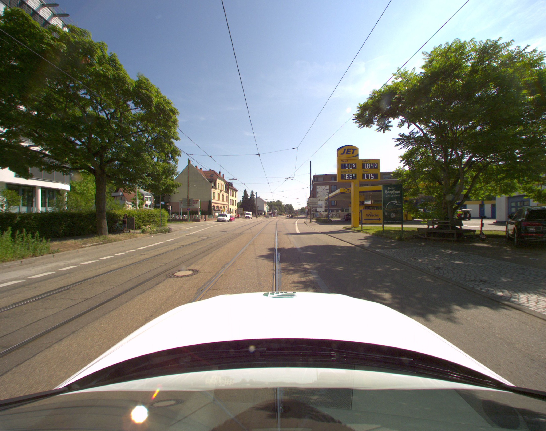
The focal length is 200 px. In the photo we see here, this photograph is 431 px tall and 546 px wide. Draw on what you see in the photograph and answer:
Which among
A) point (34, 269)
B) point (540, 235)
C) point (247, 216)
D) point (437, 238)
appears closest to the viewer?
point (34, 269)

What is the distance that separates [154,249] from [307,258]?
6.53 m

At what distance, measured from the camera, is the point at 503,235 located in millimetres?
10895

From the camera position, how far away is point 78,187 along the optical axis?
80.4ft

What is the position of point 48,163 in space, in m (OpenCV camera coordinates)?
(-11.57, -2.54, 10.35)

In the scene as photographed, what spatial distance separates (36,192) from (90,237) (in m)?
12.0

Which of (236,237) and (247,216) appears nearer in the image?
(236,237)

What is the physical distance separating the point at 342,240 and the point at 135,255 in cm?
1026

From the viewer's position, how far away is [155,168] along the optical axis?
1351 cm

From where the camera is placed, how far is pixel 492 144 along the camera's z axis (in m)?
6.95

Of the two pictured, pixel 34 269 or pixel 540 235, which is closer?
pixel 34 269

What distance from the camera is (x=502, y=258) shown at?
6.35m

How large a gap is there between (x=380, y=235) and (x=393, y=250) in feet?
16.0

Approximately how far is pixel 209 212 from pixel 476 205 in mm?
60448

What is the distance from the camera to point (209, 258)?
22.8 ft

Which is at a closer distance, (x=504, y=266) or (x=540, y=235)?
(x=504, y=266)

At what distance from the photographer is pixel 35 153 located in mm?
9984

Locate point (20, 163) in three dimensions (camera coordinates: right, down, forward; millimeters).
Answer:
(-10207, -1985, 8144)

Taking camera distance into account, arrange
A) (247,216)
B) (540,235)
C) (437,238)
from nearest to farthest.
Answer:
(540,235) → (437,238) → (247,216)

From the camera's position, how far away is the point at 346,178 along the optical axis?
19794 mm

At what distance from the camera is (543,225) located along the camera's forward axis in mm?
7246

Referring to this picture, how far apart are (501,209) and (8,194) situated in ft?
149

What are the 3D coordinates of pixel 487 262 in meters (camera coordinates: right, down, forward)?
(6.20, 1.41, 6.00)
